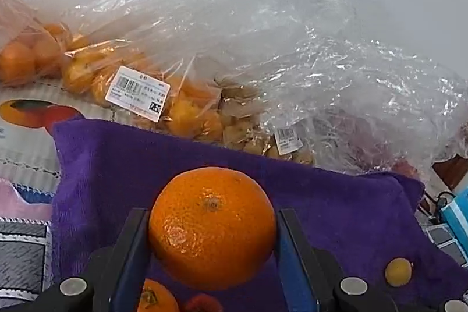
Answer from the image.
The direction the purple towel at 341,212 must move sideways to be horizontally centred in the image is left.
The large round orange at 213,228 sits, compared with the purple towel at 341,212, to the left in the photo.
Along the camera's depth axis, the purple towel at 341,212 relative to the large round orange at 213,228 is farther.
